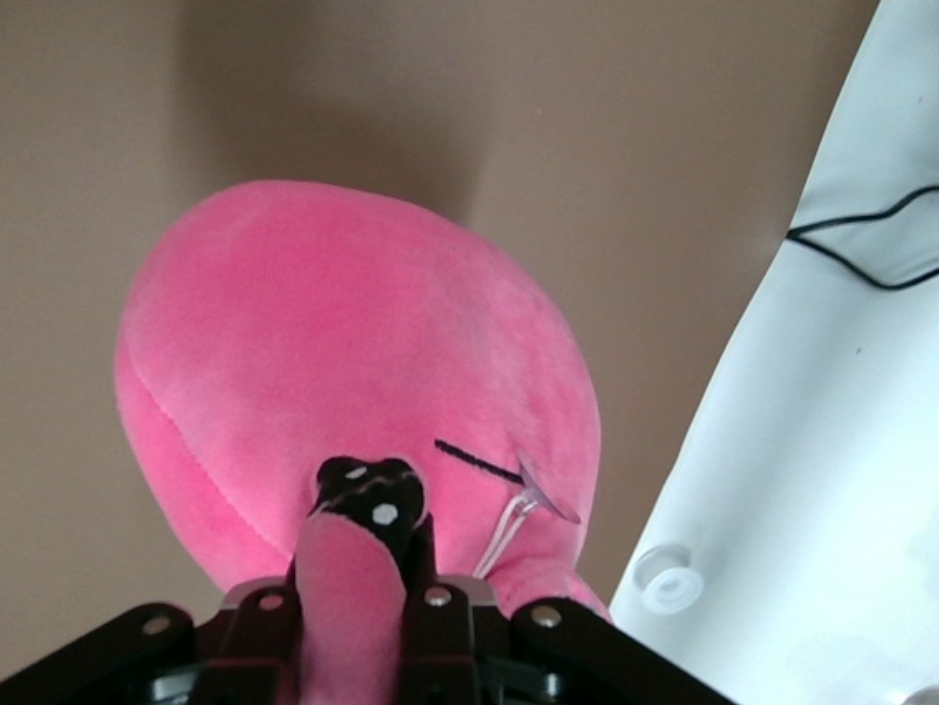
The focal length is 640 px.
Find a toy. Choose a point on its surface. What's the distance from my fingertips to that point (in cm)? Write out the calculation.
Where the fingertips would meet: pixel (369, 548), depth ≈ 16.4 cm
Toy: pixel (329, 345), depth ≈ 19.9 cm
Ahead = object depth − fingertip depth = 19.9 − 16.4 = 3.5 cm
Right of the fingertips ≈ -1.5 cm
Down from the fingertips ≈ -5.0 cm
Distance = √(ahead² + right² + down²) = √(3.5² + (-1.5)² + (-5.0)²) = 6.3 cm
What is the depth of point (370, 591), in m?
0.113
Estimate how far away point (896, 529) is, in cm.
63.9
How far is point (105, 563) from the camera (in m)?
0.510
